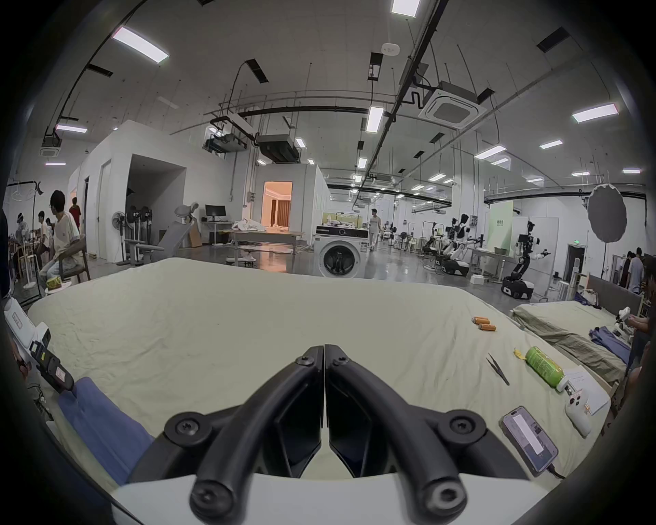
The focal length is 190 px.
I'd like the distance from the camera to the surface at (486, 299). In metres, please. 2.508
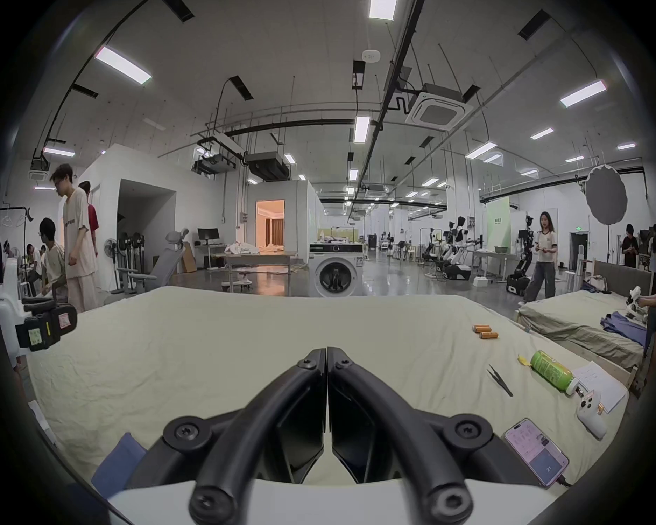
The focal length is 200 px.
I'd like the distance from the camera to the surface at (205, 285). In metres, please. 3.670
